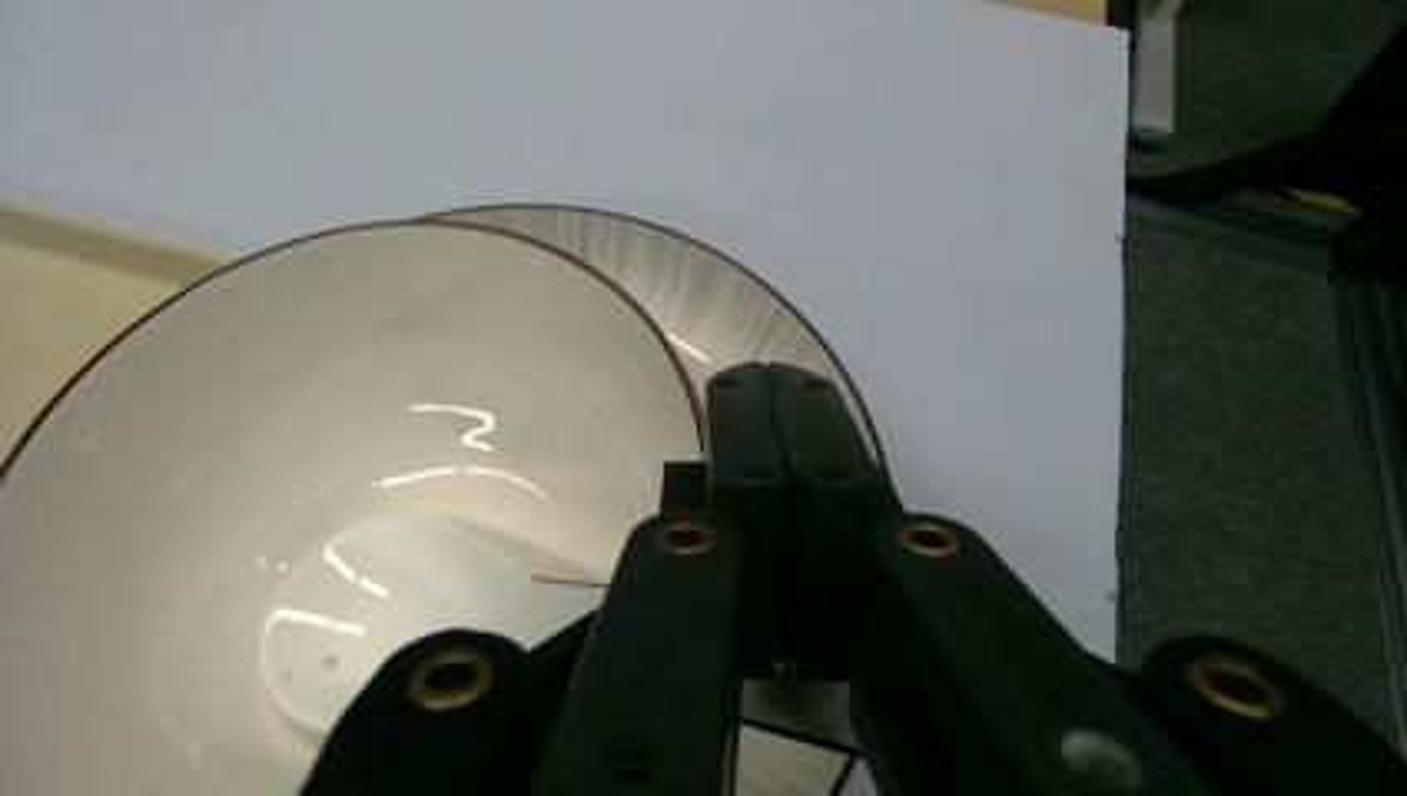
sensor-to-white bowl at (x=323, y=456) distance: 15 cm.
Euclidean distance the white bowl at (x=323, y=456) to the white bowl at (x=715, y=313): 10 cm.
